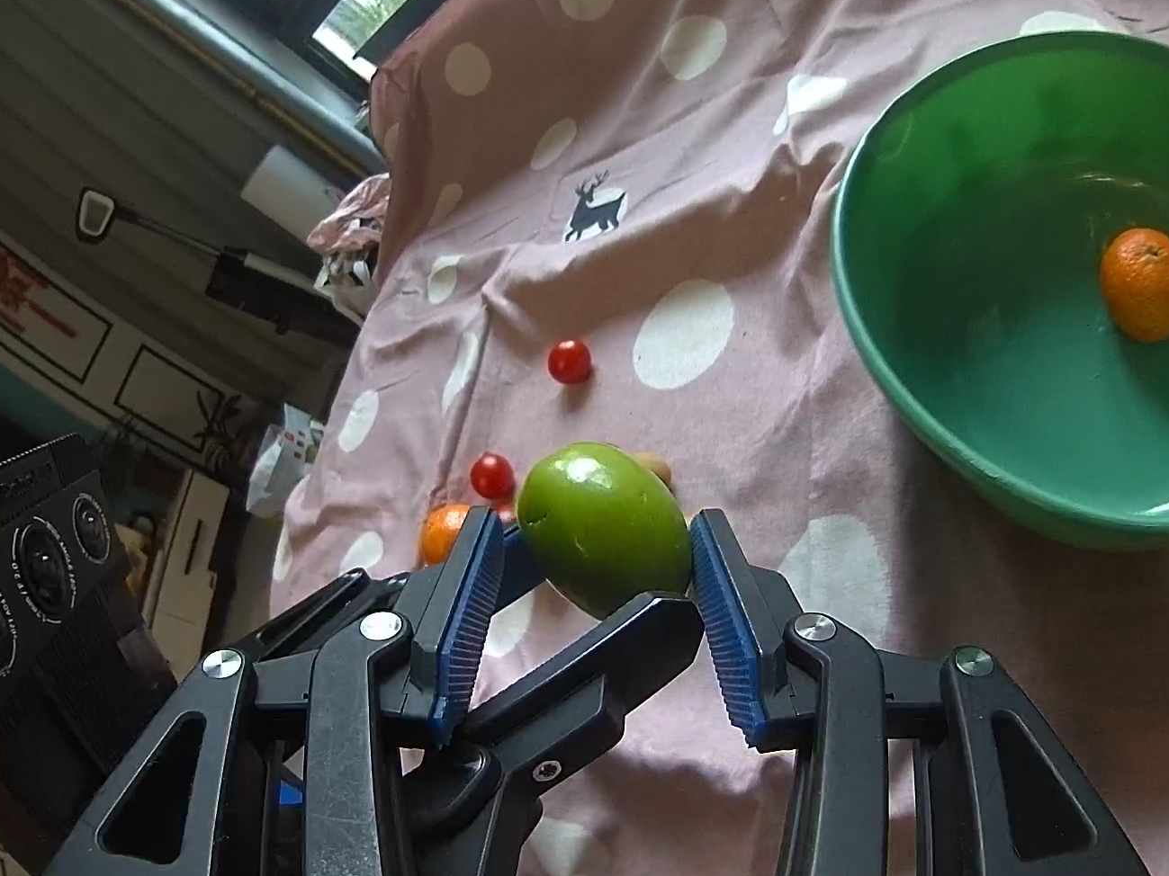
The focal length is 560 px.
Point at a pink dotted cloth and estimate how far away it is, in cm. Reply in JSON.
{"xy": [620, 130], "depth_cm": 46.1}
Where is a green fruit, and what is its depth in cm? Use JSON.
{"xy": [599, 520], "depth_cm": 10.7}
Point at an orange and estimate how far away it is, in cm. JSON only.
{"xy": [440, 528], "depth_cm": 29.7}
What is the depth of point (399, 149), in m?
0.659
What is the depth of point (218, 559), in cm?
167.7
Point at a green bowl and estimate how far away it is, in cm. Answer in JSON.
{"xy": [984, 195], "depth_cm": 19.4}
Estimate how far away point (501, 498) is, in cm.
33.2
